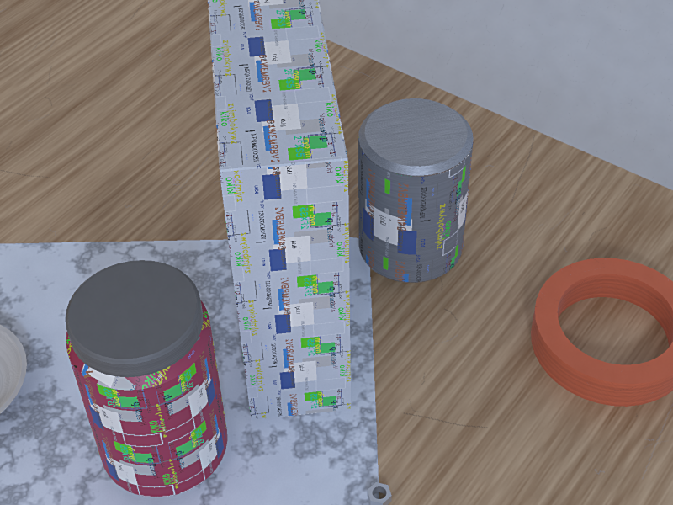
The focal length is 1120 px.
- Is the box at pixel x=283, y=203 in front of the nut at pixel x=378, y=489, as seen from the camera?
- yes
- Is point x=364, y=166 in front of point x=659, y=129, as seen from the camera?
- yes
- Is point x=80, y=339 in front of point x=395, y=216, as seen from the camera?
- yes
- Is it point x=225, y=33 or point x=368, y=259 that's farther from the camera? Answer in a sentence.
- Between point x=225, y=33 and point x=368, y=259, the more distant from the lens is point x=368, y=259.
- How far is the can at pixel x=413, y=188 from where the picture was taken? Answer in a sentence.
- The can at pixel x=413, y=188 appears at a camera distance of 70.9 cm.
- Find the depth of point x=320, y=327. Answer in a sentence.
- Measured from the camera, point x=320, y=327 is 64.6 cm away.
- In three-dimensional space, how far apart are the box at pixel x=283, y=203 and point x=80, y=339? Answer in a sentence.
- The real-world distance between the box at pixel x=283, y=203 and point x=80, y=339 is approximately 12.8 cm.
